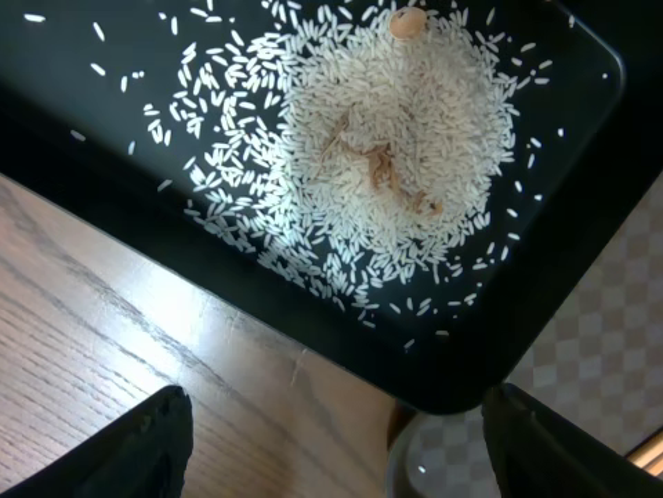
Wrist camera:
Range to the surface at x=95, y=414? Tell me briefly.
Along the camera's viewing axis, the surface at x=95, y=414 is 21.7 centimeters out.
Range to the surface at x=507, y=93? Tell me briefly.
Along the camera's viewing axis, the surface at x=507, y=93 is 19.7 centimeters out.
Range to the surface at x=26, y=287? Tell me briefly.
Along the camera's viewing axis, the surface at x=26, y=287 is 20.0 centimeters out.
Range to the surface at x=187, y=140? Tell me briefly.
Along the camera's viewing axis, the surface at x=187, y=140 is 19.0 centimeters out.
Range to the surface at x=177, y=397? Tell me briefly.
Along the camera's viewing axis, the surface at x=177, y=397 is 9.2 centimeters out.
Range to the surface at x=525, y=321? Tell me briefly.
Along the camera's viewing axis, the surface at x=525, y=321 is 19.4 centimeters out.
